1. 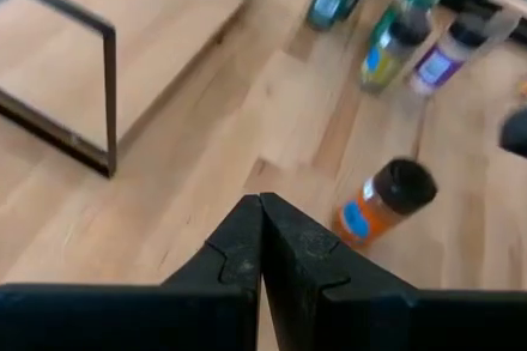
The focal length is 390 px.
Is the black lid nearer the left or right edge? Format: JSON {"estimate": "right"}
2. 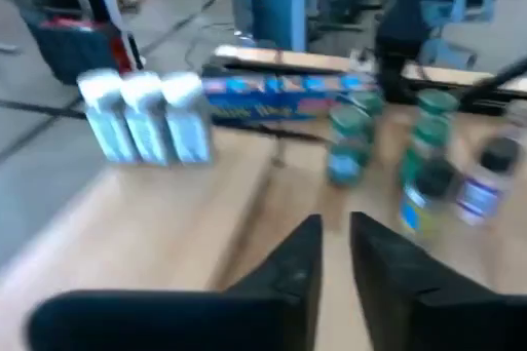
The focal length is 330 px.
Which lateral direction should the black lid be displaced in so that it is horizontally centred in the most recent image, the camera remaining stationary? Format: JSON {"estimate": "left"}
